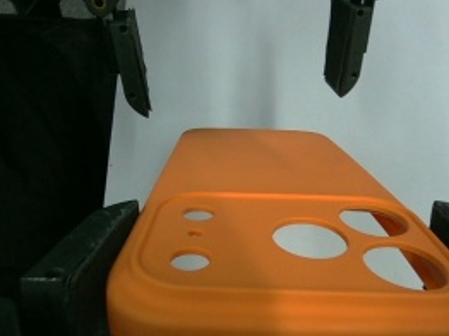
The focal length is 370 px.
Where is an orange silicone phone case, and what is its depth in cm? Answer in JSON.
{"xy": [271, 311], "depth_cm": 6.2}
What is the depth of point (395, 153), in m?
0.273
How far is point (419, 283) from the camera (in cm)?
25.6
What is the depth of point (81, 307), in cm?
6.3
